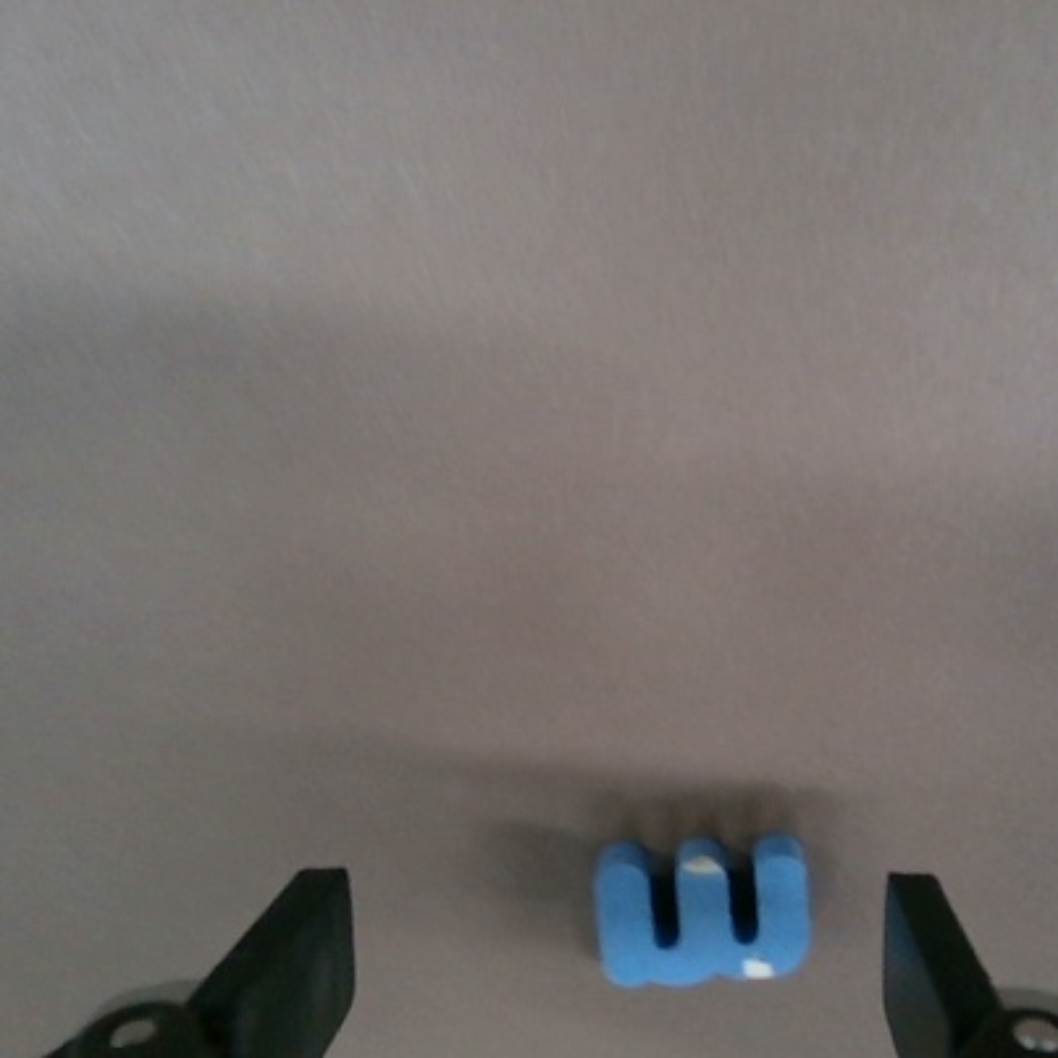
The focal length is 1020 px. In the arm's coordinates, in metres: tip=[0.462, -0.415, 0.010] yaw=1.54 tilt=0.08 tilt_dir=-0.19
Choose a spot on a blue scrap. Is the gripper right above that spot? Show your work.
Blue scrap: pixel (681, 922)
Where the gripper would land: (620, 908)
Gap right in the image: about 0.010 m
Gap up in the image: about -0.003 m
Image right, in the arm's axes = (cos(yaw), sin(yaw)) = (cos(1.54), sin(1.54)) = (0.031, 1.000)
Image up, in the arm's axes = (-sin(yaw), cos(yaw)) = (-1.000, 0.031)
Move = gap right * image right + gap up * image up = 0.010 * (0.031, 1.000) + (-0.003) * (-1.000, 0.031) = (0.003, 0.010) m
Goal = tip + move = (0.462, -0.415) + (0.003, 0.010) = (0.465, -0.405) m
Distance to move = sqrt(0.003^2 + 0.010^2) = 0.010 m
Lined up (within 0.02 m)? 0.010 < 0.02, so yes
